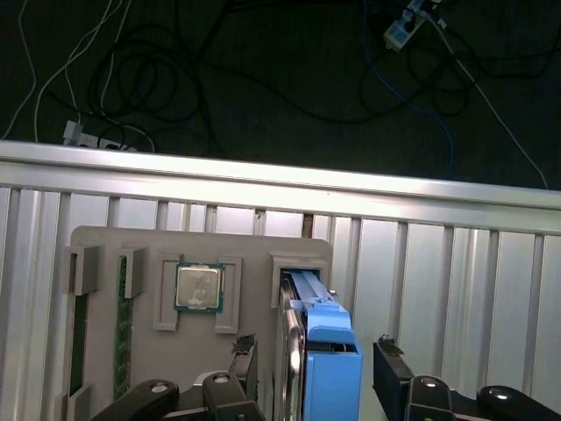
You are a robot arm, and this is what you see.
Would you say the square chip is wider than 0.6 inches? Answer yes or no. Answer: Yes
How far is the disk near (329, 373) to the ribbed metal table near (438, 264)? Round it. Answer: Roughly 8 inches
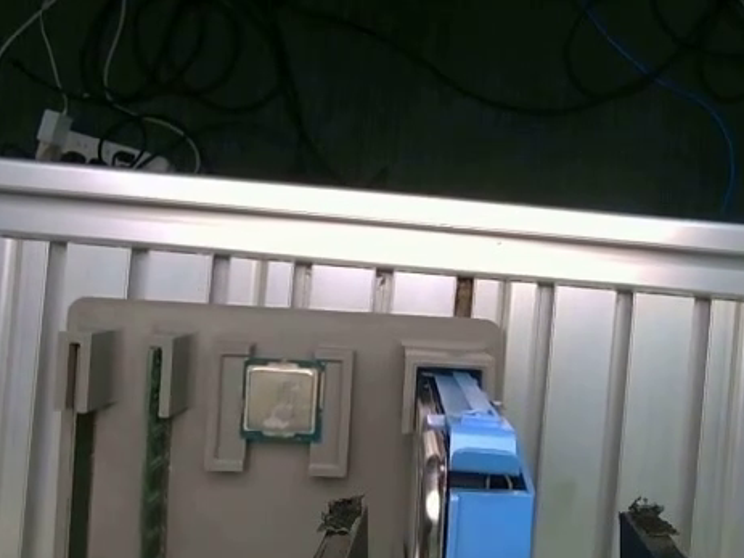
Would you say the processor chip is wider than 0.9 inches? Answer yes or no. Answer: Yes
How far is the blue-railed disk near (468, 444) to the grey holder tray near (372, 340)? Round it. Answer: Roughly 6 inches
